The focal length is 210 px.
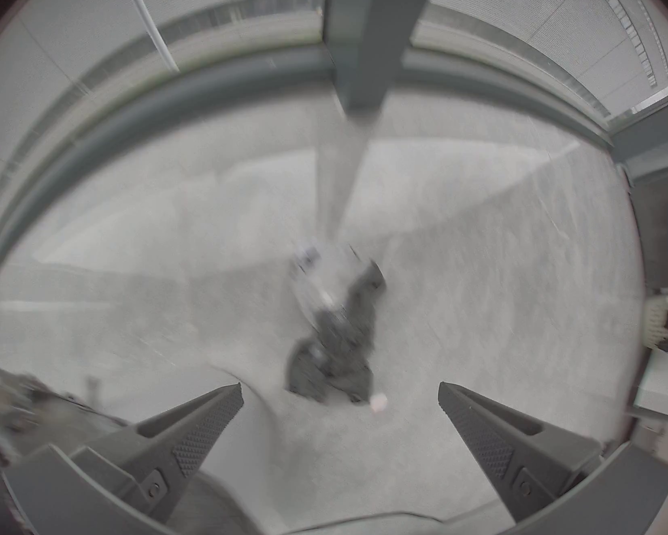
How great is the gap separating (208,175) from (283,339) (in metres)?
0.261

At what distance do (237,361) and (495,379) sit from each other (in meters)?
0.422

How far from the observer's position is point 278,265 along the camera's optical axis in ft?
0.875

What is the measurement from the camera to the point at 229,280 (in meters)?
0.258

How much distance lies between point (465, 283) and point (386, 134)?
27.1 cm

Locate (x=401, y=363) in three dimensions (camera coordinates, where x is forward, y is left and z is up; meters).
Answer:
(0.271, -0.096, -0.135)

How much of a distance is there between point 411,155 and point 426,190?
64mm

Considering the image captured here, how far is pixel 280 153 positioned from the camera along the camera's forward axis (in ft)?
0.928

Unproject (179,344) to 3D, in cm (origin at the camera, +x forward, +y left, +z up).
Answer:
(23.8, 21.5, -10.4)

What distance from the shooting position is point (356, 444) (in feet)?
0.815

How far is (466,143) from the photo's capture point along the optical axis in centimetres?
32.1

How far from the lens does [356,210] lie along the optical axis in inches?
11.39

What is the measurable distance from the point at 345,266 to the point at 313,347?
8.6 cm

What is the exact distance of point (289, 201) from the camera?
27.7cm

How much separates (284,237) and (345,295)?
133mm

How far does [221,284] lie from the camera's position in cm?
25.6

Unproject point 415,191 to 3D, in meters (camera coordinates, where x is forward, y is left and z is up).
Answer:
(0.304, -0.126, 0.120)

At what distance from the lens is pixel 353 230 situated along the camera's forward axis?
0.286 metres
